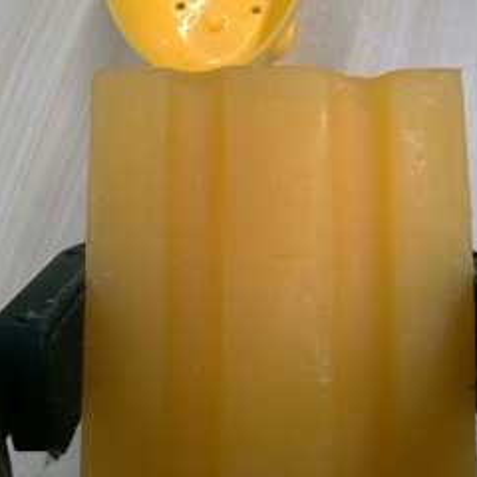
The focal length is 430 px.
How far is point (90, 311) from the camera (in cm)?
7.5
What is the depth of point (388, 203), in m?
0.074
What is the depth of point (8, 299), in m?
0.185
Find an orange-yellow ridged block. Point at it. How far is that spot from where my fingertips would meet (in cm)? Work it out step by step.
Where the fingertips would meet: pixel (265, 267), depth ≈ 11.4 cm
Orange-yellow ridged block: pixel (279, 318), depth ≈ 7.2 cm
Forward = object depth − fingertip depth = 7.2 − 11.4 = -4.2 cm
Right of the fingertips ≈ -0.1 cm
Down from the fingertips ≈ 0.6 cm
Distance = √(forward² + right² + down²) = √((-4.2)² + (-0.1)² + 0.6²) = 4.2 cm
